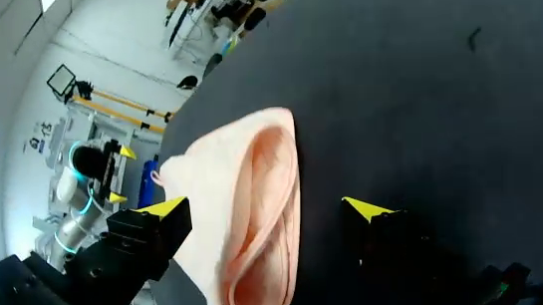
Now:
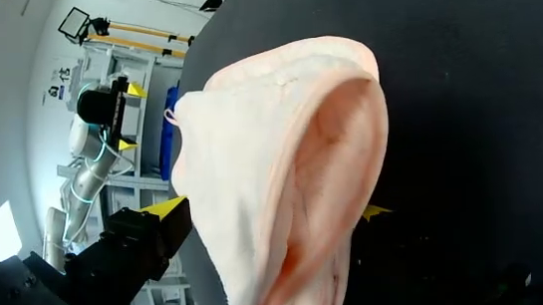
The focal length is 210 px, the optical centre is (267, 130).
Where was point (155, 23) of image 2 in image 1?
[135, 95]
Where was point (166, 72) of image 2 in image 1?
[142, 146]
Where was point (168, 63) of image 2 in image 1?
[145, 136]
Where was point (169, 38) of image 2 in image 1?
[147, 112]
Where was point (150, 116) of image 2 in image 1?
[128, 185]
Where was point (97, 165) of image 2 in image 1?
[82, 218]
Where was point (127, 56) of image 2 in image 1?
[106, 124]
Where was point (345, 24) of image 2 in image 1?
[279, 99]
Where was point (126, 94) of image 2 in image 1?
[117, 154]
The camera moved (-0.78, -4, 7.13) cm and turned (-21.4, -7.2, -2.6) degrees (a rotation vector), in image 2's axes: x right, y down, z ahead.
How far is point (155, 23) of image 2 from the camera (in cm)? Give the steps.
Match in image 1: (135, 95)
Lens distortion: too large to triangulate
Depth ≈ 177.0 cm
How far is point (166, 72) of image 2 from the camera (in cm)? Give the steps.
Match in image 1: (142, 146)
Lens distortion: too large to triangulate
Depth ≈ 193.3 cm
